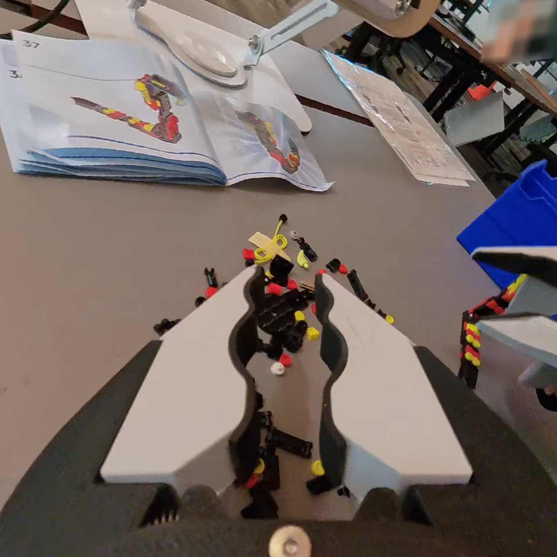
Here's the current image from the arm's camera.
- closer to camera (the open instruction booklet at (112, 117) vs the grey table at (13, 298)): grey table
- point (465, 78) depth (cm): 288.8
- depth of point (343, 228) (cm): 34.7
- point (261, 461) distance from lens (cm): 17.4
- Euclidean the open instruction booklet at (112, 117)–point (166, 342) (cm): 21.0
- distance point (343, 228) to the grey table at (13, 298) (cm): 26.4
